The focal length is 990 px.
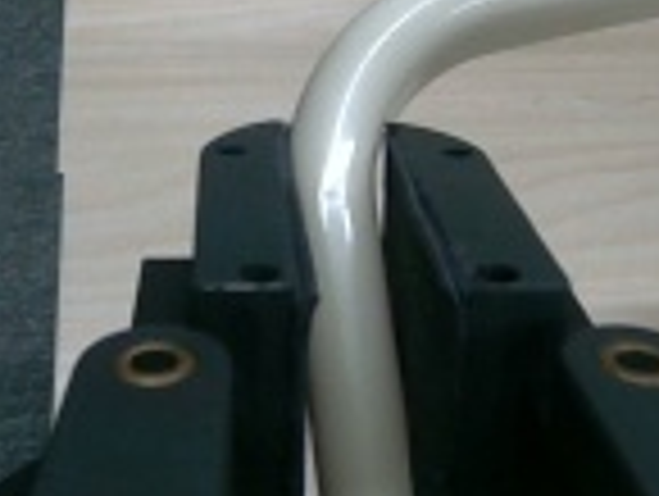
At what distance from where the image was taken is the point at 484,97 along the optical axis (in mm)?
327

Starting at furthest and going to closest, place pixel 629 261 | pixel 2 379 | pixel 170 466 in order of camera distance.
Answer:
pixel 2 379
pixel 629 261
pixel 170 466

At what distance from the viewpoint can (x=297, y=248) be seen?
0.08 metres

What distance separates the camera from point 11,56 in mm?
1057

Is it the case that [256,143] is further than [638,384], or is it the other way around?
[256,143]

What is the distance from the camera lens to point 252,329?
77mm

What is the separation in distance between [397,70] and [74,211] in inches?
8.15

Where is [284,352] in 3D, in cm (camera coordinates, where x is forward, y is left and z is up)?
(7.8, 0.4, -0.8)

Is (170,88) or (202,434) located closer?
(202,434)

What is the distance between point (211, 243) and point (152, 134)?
23.2cm

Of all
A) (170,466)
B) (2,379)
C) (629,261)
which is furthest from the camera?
(2,379)

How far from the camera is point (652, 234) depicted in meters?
0.31

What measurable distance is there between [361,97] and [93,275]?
0.20 m

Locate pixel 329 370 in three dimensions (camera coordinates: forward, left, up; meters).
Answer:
(0.091, 0.000, -0.011)

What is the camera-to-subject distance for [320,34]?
33.1 cm

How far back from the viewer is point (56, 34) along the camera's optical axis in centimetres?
107.9

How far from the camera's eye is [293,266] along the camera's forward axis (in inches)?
3.13

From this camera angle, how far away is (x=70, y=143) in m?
0.30

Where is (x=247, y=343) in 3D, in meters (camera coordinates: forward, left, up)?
(0.077, 0.006, -0.007)

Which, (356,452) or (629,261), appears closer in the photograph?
(356,452)

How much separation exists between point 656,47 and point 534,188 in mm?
78
